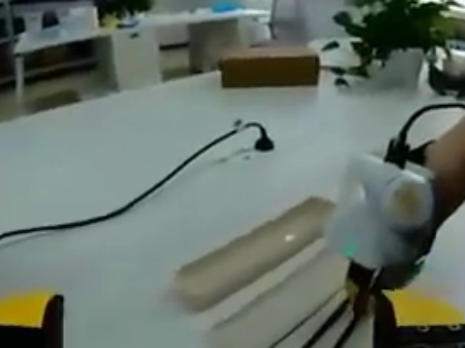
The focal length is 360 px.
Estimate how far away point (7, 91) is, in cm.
421.0
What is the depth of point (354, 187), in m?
0.241
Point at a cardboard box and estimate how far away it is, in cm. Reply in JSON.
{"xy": [268, 64], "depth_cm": 106.6}
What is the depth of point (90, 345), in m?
0.307
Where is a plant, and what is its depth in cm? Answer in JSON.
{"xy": [405, 16], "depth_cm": 98.4}
